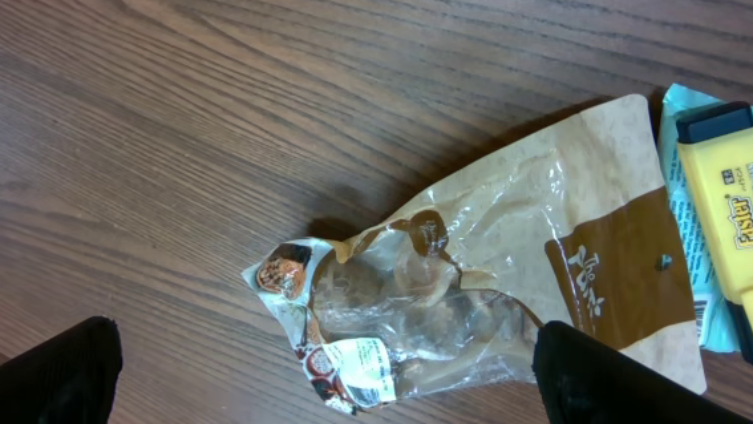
How far must the end effector move forward until its tips are level with the yellow highlighter? (Unit: cm) Answer: 8.4 centimetres
The gripper must shift which way to line up with the yellow highlighter, left or right? Answer: Right
